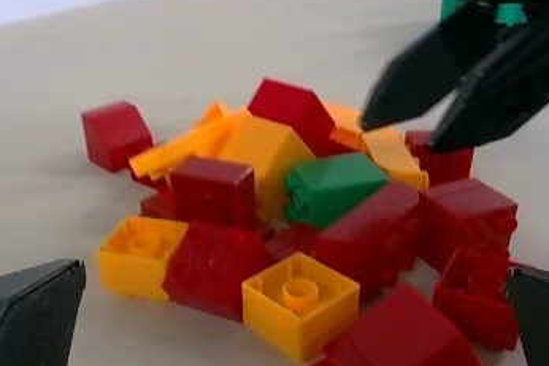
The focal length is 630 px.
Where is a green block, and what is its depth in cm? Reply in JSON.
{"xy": [327, 187], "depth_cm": 27.4}
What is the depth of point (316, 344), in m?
0.225
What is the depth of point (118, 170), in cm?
36.7
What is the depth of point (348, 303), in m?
0.226
